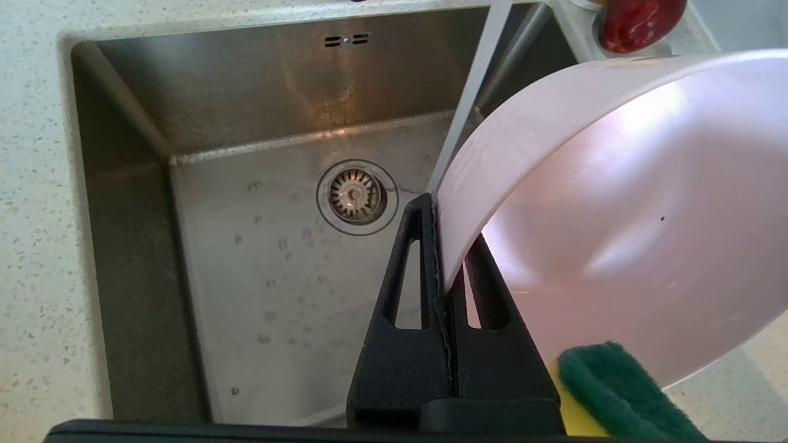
Can you tell me if the red fruit at pixel x=638, y=19 is right or left of the drain strainer in this shot?
(1) left
(2) right
(2) right

The red fruit at pixel x=638, y=19 won't move. To reach it, does the drain strainer go up or down in the image?
(1) up
(2) down
(1) up

Would the gripper, opening to 200 mm, be too small for the drain strainer?
(1) Yes
(2) No
(2) No

